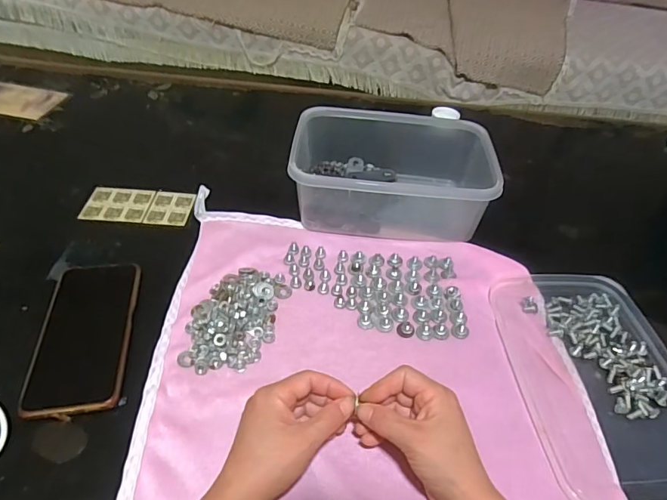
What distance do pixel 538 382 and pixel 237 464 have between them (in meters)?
0.28

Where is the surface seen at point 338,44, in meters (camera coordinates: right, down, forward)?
(0.013, -0.519, 1.158)

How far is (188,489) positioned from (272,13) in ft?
3.73

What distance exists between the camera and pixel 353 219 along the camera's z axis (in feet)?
1.85

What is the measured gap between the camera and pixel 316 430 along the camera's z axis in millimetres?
340

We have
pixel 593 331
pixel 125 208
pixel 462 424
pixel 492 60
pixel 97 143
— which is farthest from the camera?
pixel 492 60

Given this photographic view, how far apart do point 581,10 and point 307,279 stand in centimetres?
131.1

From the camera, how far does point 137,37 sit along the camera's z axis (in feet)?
3.96

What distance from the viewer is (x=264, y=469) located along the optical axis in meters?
0.32

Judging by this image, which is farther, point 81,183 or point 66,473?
point 81,183

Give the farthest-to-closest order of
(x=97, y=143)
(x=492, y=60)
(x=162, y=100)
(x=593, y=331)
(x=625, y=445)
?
(x=492, y=60)
(x=162, y=100)
(x=97, y=143)
(x=593, y=331)
(x=625, y=445)

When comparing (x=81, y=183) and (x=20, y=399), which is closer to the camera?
(x=20, y=399)

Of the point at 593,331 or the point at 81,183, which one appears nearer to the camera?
the point at 593,331

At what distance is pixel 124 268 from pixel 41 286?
0.261 feet

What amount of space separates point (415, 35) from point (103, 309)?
1017 mm

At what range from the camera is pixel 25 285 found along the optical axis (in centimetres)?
48.6

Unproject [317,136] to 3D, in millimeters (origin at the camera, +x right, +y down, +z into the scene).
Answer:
(-21, -154, 623)

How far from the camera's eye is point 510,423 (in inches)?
15.89

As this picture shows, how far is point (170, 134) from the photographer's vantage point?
691mm

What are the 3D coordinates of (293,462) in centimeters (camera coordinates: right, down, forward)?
(-2.8, 15.1, 32.7)

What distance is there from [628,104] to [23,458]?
1409 mm

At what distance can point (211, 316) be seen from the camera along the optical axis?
460 millimetres

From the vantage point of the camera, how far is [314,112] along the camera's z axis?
587mm
